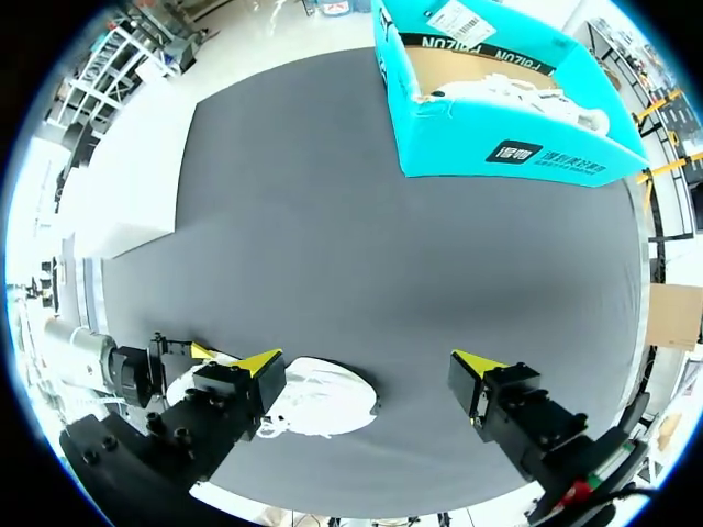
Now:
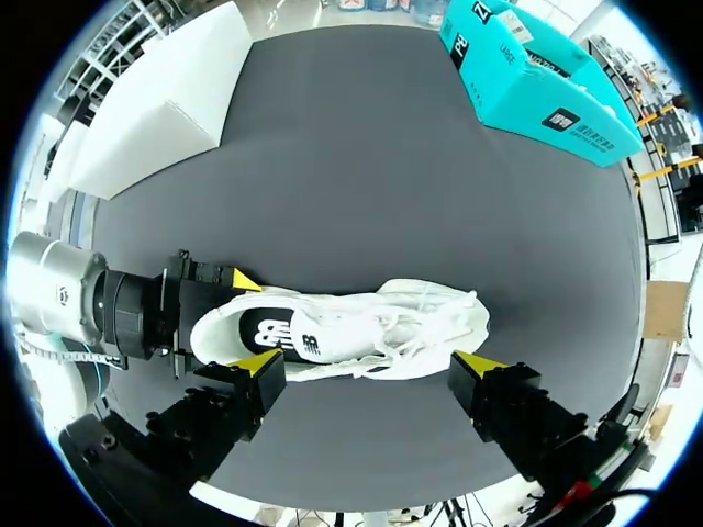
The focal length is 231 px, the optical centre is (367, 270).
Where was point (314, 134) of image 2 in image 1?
[235, 223]
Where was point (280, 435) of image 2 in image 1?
[247, 451]
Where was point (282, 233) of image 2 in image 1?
[222, 314]
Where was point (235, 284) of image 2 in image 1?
[194, 356]
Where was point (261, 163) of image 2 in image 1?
[202, 252]
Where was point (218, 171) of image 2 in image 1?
[176, 256]
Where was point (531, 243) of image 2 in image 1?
[458, 317]
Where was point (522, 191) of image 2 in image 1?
[452, 256]
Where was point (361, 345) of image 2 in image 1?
hidden
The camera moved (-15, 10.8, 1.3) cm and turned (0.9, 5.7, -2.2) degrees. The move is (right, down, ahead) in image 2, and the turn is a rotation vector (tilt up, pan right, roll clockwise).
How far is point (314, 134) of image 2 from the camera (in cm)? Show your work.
Same point in image 1: (235, 223)
Lens distortion: too large to triangulate
Depth ≈ 26.2 cm
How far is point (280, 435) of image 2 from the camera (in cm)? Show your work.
Same point in image 1: (247, 451)
Lens distortion: too large to triangulate
Depth ≈ 25.7 cm
